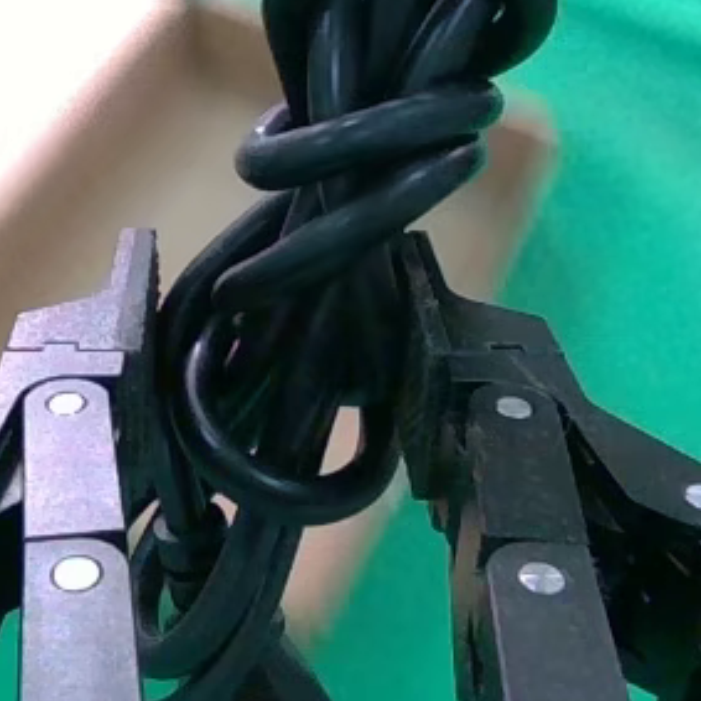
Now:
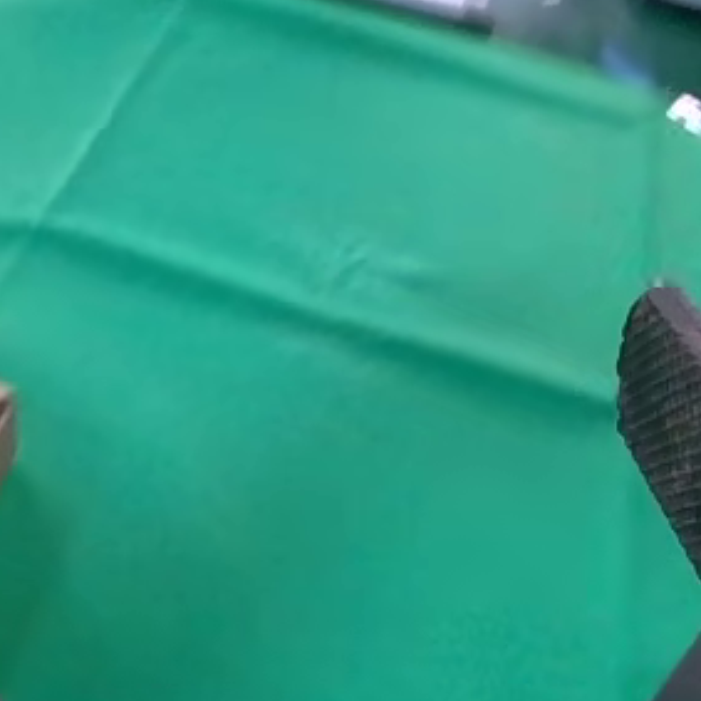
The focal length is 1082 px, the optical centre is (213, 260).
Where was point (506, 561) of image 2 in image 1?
out of view
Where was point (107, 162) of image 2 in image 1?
out of view
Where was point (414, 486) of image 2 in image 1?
out of view
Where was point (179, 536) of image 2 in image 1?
out of view
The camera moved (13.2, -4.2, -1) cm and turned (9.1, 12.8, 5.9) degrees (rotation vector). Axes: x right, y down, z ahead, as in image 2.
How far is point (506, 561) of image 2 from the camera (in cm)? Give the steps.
Match in image 1: out of view, so can't triangulate
Depth: about 50.1 cm
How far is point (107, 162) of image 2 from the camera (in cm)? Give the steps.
Match in image 1: out of view, so can't triangulate
Depth: about 66.4 cm
